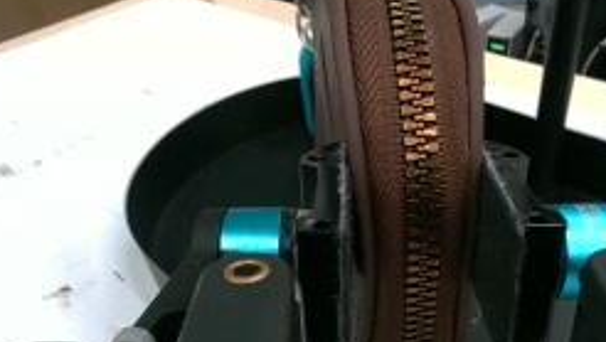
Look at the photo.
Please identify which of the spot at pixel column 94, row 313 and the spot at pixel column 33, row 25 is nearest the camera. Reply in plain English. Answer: That's the spot at pixel column 94, row 313.
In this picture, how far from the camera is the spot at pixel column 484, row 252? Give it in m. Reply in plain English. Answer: Approximately 0.098 m.
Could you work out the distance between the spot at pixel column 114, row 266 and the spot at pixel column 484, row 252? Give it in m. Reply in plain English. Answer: Looks like 0.182 m.
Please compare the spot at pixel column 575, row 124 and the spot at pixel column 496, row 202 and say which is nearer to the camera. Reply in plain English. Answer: the spot at pixel column 496, row 202
